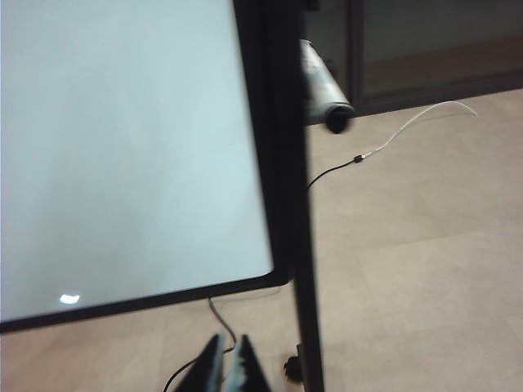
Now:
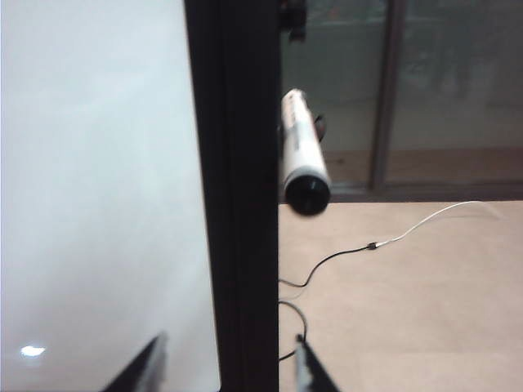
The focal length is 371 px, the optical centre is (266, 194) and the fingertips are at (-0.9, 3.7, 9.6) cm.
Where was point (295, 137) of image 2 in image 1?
[320, 81]
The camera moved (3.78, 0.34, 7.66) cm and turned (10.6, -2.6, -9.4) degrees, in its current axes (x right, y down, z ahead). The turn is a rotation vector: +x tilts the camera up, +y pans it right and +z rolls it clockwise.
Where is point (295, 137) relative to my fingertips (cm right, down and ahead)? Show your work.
Same point in image 1: (320, 81)
Lens distortion: small
Corrected for the turn = (320, 81) rotated by (-10.6, 2.6, 9.4) degrees = (347, 163)
Disparity in x = 347 - 295 = 52 px
Pixels from centre = 347 - 266 = 81 px
Depth = (focal length * move right - pixels from centre * move ahead) / disparity = (371 * 3.78 - 81 * 7.66) / 52 = (1402.38 - 620.46) / 52 = 781.92 / 52 = 15.0 cm
Right of the camera = (x - centre x) * depth / focal length = (295 - 266) * 15.0 / 371 = 1.2 cm
Down from the camera = (y - centre y) * depth / focal length = (137 - 194) * 15.0 / 371 = -2.3 cm
From the fingertips = (right, down, depth) - fingertips = (1.2, -2.3, 15.0) - (-0.9, 3.7, 9.6) = (2.1, -6.0, 5.4) cm
Would closing now pinch that exact spot? no
